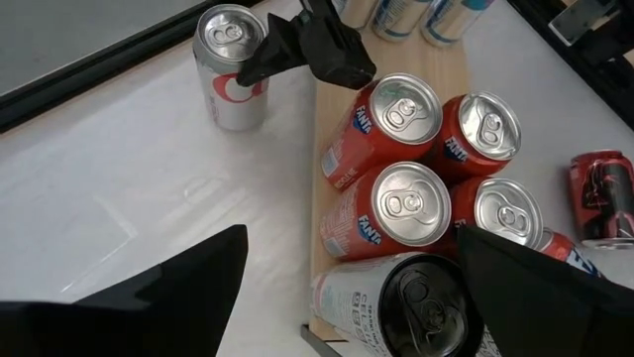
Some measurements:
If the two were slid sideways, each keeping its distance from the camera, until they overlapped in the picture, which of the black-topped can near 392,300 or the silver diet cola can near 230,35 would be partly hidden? the silver diet cola can
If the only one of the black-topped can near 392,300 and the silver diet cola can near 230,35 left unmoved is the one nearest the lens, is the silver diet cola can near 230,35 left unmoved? no
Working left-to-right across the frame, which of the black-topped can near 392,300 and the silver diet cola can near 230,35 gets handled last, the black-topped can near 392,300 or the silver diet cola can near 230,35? the black-topped can
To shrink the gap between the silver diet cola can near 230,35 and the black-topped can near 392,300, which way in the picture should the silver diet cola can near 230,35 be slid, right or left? right
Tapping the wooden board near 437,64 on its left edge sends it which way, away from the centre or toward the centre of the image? away from the centre
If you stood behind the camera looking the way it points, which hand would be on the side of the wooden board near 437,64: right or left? right
